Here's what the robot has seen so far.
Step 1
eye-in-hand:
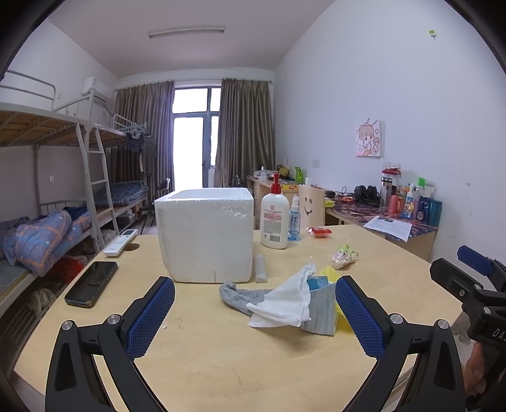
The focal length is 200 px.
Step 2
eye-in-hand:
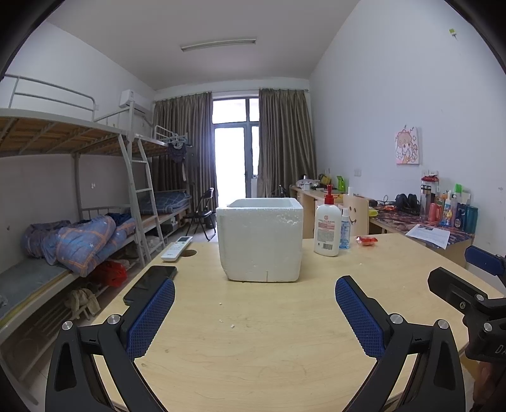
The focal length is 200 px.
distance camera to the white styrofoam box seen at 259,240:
15 inches
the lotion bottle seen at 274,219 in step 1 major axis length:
8 inches
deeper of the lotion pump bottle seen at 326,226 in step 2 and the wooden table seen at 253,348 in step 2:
the lotion pump bottle
